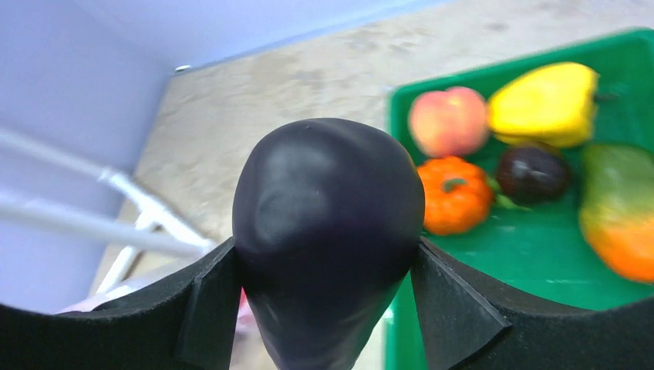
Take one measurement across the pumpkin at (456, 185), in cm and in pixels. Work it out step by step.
Actual span ≈ 7.7 cm
Edge pixels: (453, 156), (461, 232)
Apparent span = √((461 − 453)² + (232 − 156)²) = 76 px
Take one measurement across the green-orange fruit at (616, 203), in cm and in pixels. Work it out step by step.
Actual span ≈ 10.6 cm
Edge pixels: (616, 144), (616, 273)
Apparent span = 273 − 144 = 129 px
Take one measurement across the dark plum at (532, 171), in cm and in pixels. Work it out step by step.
Actual span ≈ 5.4 cm
Edge pixels: (527, 145), (538, 204)
Apparent span = √((538 − 527)² + (204 − 145)²) = 60 px
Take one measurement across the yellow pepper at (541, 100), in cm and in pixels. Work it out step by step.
Actual span ≈ 7.0 cm
Edge pixels: (539, 140), (544, 66)
Apparent span = √((544 − 539)² + (140 − 66)²) = 74 px
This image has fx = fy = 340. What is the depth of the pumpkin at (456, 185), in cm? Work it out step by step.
Depth = focal length × actual span / apparent span = 340 × 7.7 / 76 = 34.4 cm
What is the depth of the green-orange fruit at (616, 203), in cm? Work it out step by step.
Depth = focal length × actual span / apparent span = 340 × 10.6 / 129 = 27.9 cm
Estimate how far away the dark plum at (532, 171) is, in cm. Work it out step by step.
Depth = focal length × actual span / apparent span = 340 × 5.4 / 60 = 30.6 cm
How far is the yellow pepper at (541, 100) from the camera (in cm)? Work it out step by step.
Depth = focal length × actual span / apparent span = 340 × 7.0 / 74 = 32.2 cm
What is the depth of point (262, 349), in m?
0.418
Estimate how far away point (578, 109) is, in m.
0.289
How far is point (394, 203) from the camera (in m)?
0.114
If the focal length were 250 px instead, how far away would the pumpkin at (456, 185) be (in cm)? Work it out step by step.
Depth = focal length × actual span / apparent span = 250 × 7.7 / 76 = 25.3 cm
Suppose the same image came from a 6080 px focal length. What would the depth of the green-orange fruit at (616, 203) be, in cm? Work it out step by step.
Depth = focal length × actual span / apparent span = 6080 × 10.6 / 129 = 499.6 cm
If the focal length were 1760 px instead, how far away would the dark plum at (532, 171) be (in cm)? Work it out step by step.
Depth = focal length × actual span / apparent span = 1760 × 5.4 / 60 = 158.4 cm
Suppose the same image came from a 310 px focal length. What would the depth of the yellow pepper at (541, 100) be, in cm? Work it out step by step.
Depth = focal length × actual span / apparent span = 310 × 7.0 / 74 = 29.3 cm
